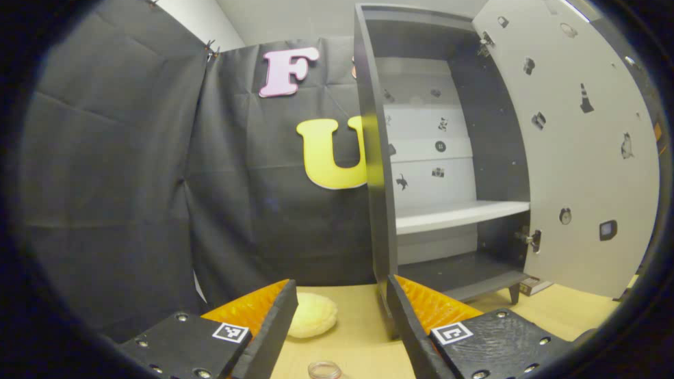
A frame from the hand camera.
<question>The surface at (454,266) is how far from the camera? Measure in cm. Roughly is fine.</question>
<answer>54 centimetres</answer>
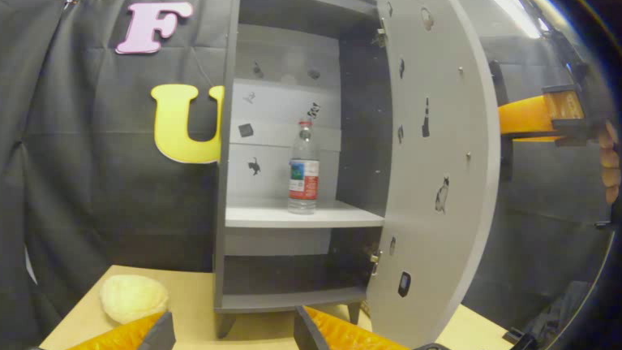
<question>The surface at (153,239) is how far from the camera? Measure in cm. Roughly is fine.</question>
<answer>75 centimetres</answer>
